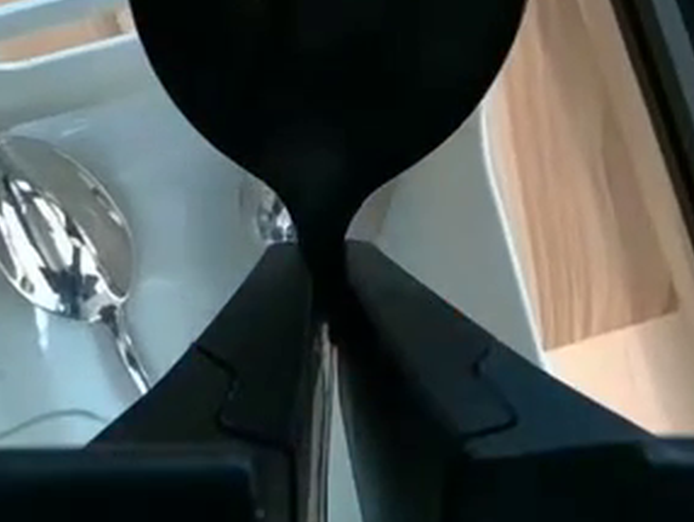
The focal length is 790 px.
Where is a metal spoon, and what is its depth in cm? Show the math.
Pixel: (52, 248)
Edges: (32, 303), (123, 212)
Span in the image = √((123 - 32)² + (303 - 212)²) = 129 px
Real span ≈ 3.2 cm
Distance = focal length · real span / span in the image = 790 · 3.2 / 129 = 19.6 cm
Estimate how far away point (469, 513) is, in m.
0.057
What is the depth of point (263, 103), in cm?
9.1
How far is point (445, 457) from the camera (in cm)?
6.1
